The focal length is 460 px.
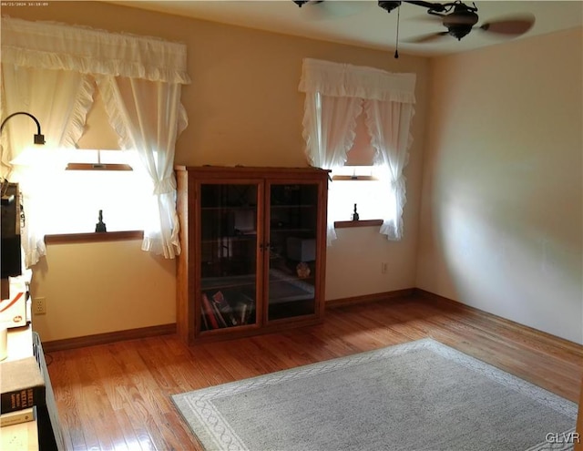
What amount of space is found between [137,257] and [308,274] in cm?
142

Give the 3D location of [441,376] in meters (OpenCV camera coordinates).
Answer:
(1.00, 1.01, 3.09)

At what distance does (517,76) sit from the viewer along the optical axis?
389 centimetres

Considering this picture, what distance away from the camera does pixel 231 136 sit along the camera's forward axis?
3.78 metres

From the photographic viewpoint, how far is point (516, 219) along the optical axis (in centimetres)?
396

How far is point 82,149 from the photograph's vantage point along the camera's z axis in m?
3.29

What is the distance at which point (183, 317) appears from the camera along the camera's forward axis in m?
3.57

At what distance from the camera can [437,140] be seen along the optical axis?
467 centimetres

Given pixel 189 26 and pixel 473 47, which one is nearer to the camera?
pixel 189 26

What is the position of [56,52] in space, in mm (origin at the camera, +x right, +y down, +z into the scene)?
(-1554, -1146, 3051)

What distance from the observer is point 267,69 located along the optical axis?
3.85 metres

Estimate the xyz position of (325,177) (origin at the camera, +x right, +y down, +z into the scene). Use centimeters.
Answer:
(29, -41, 388)

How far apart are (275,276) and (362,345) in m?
0.89

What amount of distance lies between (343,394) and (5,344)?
1891mm

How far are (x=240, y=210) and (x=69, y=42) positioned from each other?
5.40ft

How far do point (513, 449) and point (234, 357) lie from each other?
6.04 ft

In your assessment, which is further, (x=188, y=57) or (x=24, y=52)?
(x=188, y=57)

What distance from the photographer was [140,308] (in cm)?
363

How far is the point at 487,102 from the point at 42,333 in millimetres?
4095

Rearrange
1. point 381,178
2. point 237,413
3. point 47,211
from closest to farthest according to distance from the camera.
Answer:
point 237,413 < point 47,211 < point 381,178

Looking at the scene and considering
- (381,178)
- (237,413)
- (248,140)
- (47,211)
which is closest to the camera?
(237,413)

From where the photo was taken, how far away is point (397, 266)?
16.0 feet

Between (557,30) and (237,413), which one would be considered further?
(557,30)
